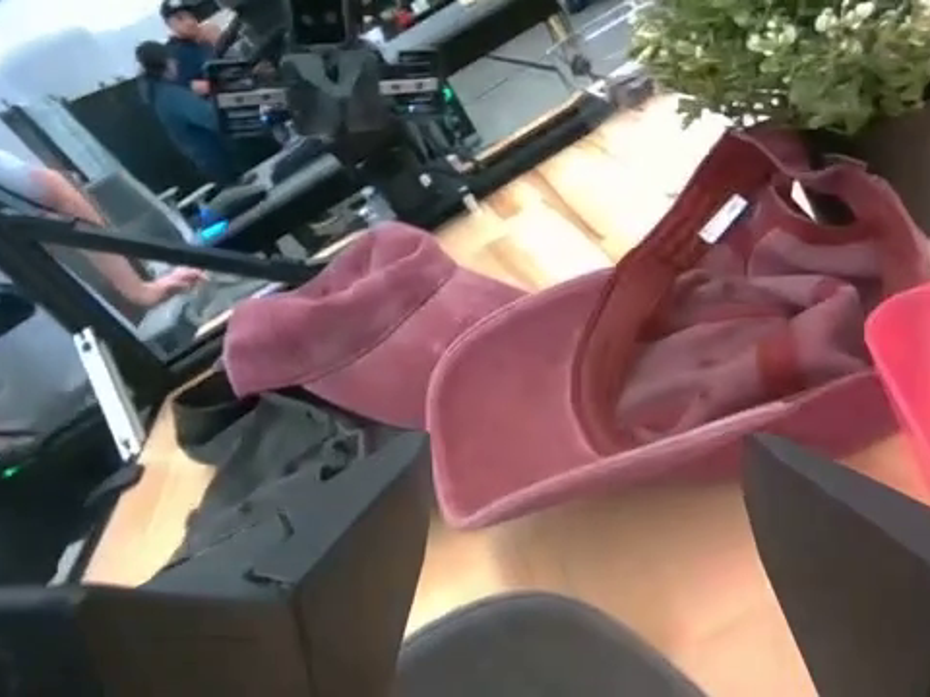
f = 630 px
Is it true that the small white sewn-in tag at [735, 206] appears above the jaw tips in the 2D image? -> yes
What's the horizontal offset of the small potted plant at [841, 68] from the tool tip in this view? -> right: 10.3 centimeters
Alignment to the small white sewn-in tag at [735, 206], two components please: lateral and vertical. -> right: 10.5 centimeters; up: 0.8 centimeters
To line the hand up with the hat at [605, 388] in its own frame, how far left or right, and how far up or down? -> right: 2.6 centimeters; down: 7.8 centimeters
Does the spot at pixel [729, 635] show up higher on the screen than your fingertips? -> no
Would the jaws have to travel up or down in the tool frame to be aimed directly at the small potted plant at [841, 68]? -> up
